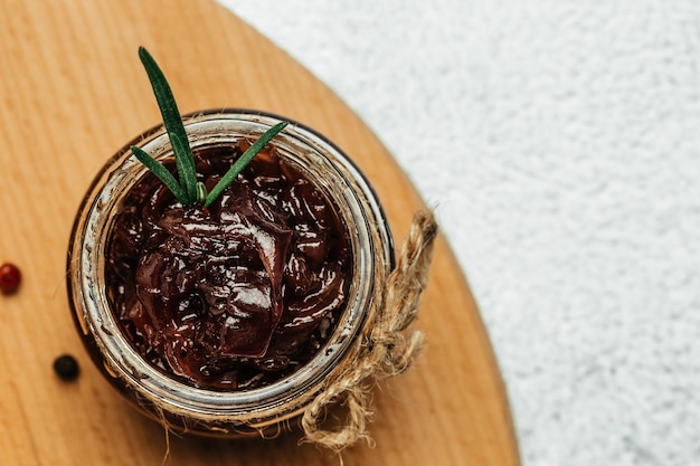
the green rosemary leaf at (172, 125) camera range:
26 cm.
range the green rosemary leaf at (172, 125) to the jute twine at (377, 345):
6 cm.
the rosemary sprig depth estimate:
26 cm.
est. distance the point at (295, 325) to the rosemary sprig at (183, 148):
4 cm.
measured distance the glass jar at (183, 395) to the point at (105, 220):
4 cm.
